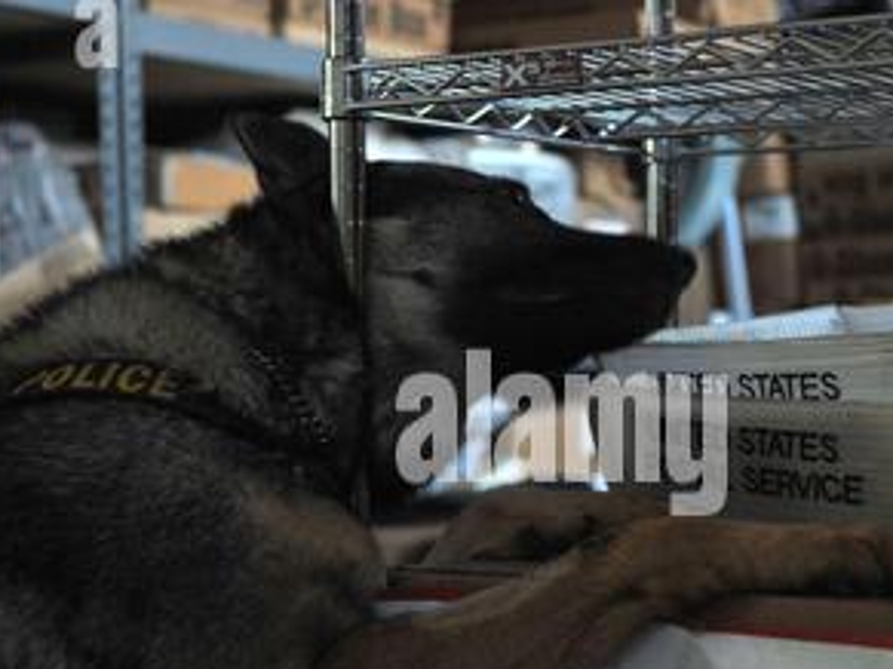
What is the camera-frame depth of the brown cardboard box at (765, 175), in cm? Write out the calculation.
Opposite edges: (740, 175), (792, 175)
Real size across the view ≈ 11.2 cm
Apparent size = 792 - 740 = 52 px
Focal length ≈ 1410 px
Distance from the camera = focal length · real size / apparent size = 1410 · 11.2 / 52 = 303.7 cm
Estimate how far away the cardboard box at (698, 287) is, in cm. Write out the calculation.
Opposite edges: (705, 245), (692, 324)
Real size across the view ≈ 16.5 cm
Apparent size = √((705 - 692)² + (324 - 245)²) = 80 px
Distance from the camera = focal length · real size / apparent size = 1410 · 16.5 / 80 = 290.8 cm
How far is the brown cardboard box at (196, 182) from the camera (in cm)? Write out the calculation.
Opposite edges: (148, 171), (255, 178)
Real size across the view ≈ 16.1 cm
Apparent size = √((255 - 148)² + (178 - 171)²) = 107 px
Distance from the camera = focal length · real size / apparent size = 1410 · 16.1 / 107 = 212.2 cm
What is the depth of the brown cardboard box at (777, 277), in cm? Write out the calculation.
Opposite edges: (773, 239), (773, 312)
Real size across the view ≈ 16.1 cm
Apparent size = 312 - 239 = 73 px
Distance from the camera = focal length · real size / apparent size = 1410 · 16.1 / 73 = 311.0 cm
